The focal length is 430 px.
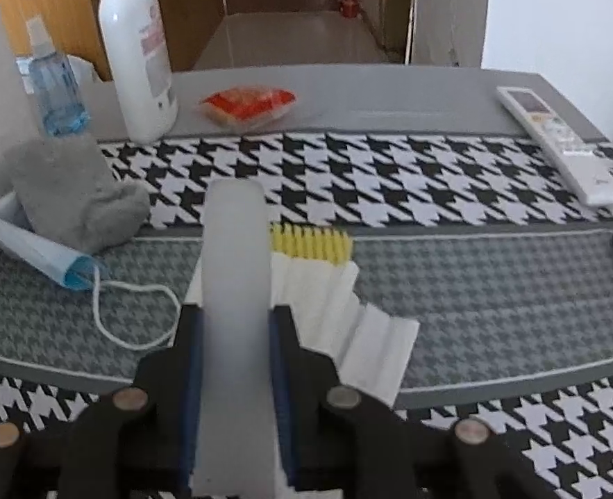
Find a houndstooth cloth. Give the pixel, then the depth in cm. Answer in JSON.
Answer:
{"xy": [477, 166], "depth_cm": 32.5}

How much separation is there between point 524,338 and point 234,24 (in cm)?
352.1

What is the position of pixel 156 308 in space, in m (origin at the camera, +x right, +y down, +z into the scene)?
(-0.083, 0.034, 0.226)

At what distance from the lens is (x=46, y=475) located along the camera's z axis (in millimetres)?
60

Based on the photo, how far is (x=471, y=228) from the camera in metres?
0.274

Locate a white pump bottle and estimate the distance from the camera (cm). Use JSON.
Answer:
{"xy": [137, 55], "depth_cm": 29.5}

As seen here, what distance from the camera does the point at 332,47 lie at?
8.654 ft

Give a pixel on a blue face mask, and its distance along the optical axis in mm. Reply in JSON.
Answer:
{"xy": [47, 253], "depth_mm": 198}

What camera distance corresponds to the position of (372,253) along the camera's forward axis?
25.8 centimetres

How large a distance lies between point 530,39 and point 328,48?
175.7cm

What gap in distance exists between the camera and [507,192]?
0.301 meters

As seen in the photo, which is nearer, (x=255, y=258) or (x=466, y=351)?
(x=255, y=258)

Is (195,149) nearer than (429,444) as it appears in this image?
No

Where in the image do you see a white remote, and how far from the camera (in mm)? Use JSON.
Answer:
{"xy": [561, 142], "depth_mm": 318}

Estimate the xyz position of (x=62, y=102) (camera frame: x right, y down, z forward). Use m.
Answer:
(-0.236, -0.142, 0.348)

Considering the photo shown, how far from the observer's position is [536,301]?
0.747 ft

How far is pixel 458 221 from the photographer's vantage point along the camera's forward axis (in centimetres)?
27.8

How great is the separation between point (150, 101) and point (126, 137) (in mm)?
55

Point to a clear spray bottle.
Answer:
[54, 90]

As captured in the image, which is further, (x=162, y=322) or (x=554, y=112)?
(x=554, y=112)

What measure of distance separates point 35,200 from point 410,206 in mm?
253

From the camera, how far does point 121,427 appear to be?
0.069 m

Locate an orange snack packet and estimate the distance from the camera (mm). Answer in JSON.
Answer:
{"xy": [248, 103], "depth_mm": 352}
